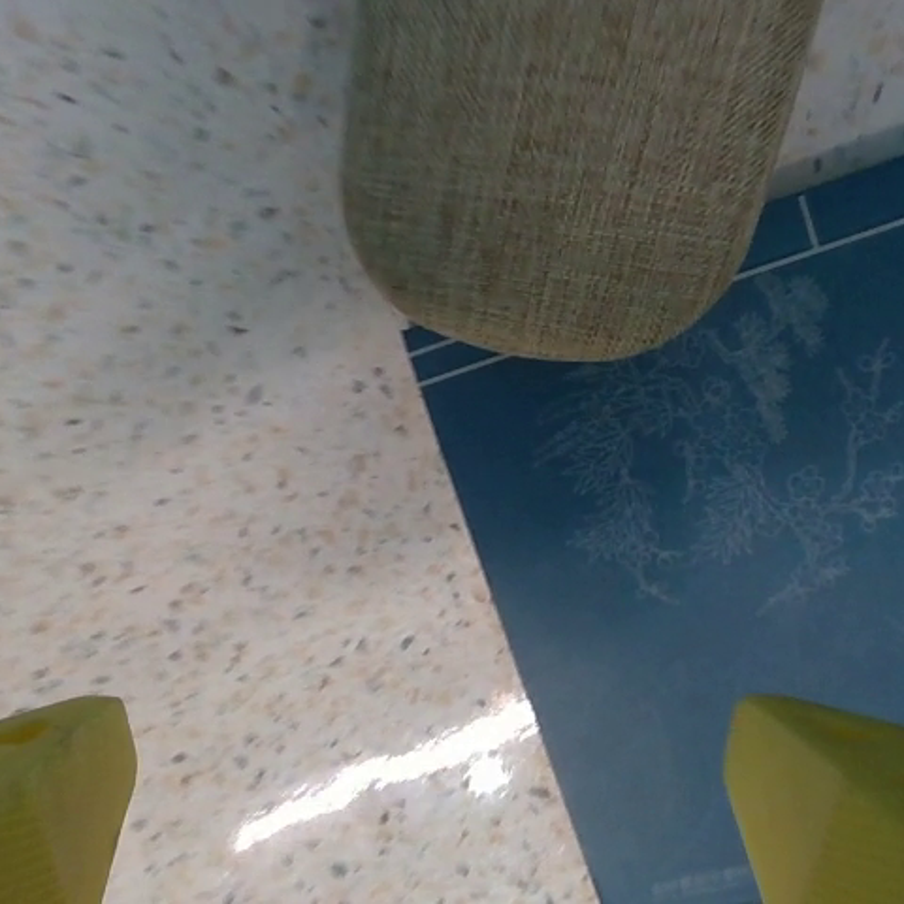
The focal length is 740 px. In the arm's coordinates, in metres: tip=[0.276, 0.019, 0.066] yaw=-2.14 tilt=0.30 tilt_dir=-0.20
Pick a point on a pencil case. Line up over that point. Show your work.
Pencil case: pixel (575, 170)
Spot straight below the gripper: (456, 582)
Error right in the image ≈ 0.018 m
Error up in the image ≈ 0.071 m
Image right, in the arm's axes = (cos(yaw), sin(yaw)) = (cos(-2.14), sin(-2.14)) = (-0.539, -0.842)
Image up, in the arm's axes = (-sin(yaw), cos(yaw)) = (0.842, -0.539)
Move = error right × image right + error up × image up = 0.018 × (-0.539, -0.842) + 0.071 × (0.842, -0.539) = (0.050, -0.053) m
New position = tip + move = (0.276, 0.019) + (0.050, -0.053) = (0.326, -0.034) m
Distance to move = √(0.050² + (-0.053)²) = 0.073 m
Lined up before the move (within 0.02 m)? 0.073 ≥ 0.02, so no
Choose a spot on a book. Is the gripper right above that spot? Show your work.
Book: pixel (754, 565)
Spot straight below the gripper: (456, 582)
Error right in the image ≈ 0.054 m
Error up in the image ≈ 0.007 m
Image right, in the arm's axes = (cos(yaw), sin(yaw)) = (cos(-2.14), sin(-2.14)) = (-0.539, -0.842)
Image up, in the arm's axes = (-sin(yaw), cos(yaw)) = (0.842, -0.539)
Move = error right × image right + error up × image up = 0.054 × (-0.539, -0.842) + 0.007 × (0.842, -0.539) = (-0.023, -0.049) m
New position = tip + move = (0.276, 0.019) + (-0.023, -0.049) = (0.253, -0.030) m
Distance to move = √((-0.023)² + (-0.049)²) = 0.054 m
Lined up (within 0.02 m)? 0.054 ≥ 0.02, so no
